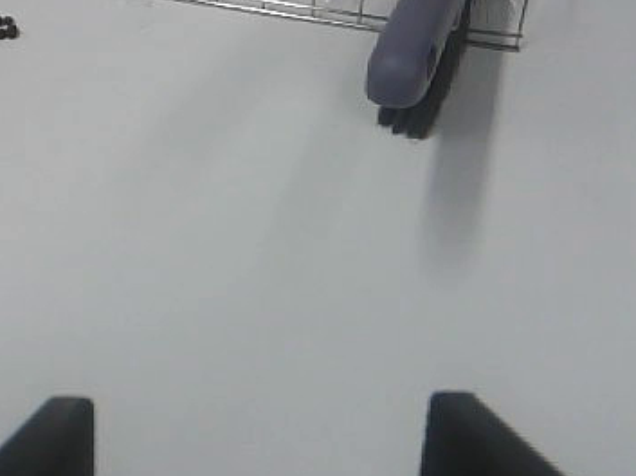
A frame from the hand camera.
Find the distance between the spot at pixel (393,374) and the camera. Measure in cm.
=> 43.9 cm
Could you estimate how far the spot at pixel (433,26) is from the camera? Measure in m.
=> 0.435 m
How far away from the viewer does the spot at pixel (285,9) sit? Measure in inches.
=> 25.9 in
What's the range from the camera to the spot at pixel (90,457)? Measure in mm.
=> 117 mm
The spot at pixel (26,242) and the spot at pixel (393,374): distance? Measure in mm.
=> 210 mm
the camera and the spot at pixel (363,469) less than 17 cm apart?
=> No
